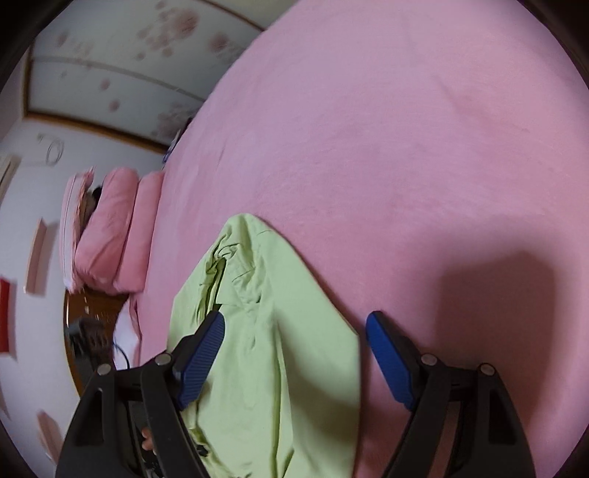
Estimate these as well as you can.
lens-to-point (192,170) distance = 47.8 cm
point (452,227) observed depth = 7.8 cm
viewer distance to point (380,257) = 10.3 cm
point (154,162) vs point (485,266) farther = point (154,162)
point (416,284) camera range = 8.7 cm
